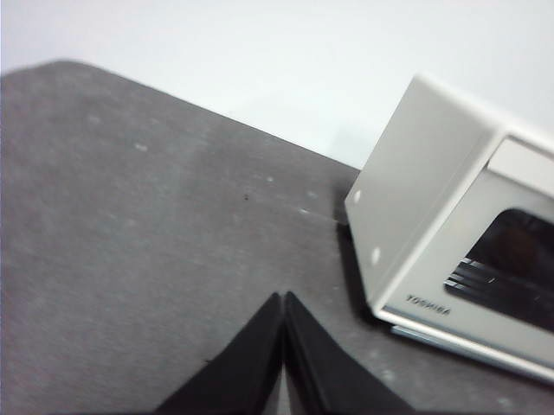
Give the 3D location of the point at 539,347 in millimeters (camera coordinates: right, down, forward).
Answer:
(232, 127, 357)

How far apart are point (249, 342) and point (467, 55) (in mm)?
702

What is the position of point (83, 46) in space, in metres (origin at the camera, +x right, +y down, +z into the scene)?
(-0.341, -0.276, 0.672)

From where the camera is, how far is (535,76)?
0.666 metres

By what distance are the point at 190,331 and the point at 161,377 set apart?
4.3cm

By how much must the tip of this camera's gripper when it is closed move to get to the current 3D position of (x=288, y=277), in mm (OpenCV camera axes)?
(4, 38, 261)

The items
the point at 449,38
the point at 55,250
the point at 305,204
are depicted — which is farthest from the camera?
the point at 449,38

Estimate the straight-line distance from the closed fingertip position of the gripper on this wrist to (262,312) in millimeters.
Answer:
12

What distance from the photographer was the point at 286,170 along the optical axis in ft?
2.036

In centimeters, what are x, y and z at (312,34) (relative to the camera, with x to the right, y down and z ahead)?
(4.6, -28.7, 64.9)

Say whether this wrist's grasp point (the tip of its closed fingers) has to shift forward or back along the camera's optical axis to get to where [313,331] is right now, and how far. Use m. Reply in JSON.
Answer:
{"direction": "back", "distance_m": 0.021}

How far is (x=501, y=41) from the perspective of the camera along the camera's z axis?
0.643 m

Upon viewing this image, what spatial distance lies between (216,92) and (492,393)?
0.596m

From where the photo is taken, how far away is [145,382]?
0.237 meters

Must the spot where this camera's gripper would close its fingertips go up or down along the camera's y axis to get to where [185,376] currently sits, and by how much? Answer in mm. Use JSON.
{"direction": "down", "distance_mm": 78}

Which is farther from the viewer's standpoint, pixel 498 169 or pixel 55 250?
pixel 55 250

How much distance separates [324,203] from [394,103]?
26.0 cm

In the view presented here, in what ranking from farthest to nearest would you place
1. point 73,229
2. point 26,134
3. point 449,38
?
point 449,38 > point 26,134 > point 73,229

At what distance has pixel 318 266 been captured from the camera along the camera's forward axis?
42.1 cm

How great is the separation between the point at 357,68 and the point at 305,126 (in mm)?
132

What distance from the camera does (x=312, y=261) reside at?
425mm

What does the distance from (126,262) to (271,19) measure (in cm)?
49.0

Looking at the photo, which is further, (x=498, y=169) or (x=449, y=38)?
(x=449, y=38)

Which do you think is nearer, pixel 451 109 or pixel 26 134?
pixel 451 109

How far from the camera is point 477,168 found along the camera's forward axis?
0.273 m

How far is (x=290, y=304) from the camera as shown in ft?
0.400

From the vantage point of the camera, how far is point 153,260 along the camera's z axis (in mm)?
329
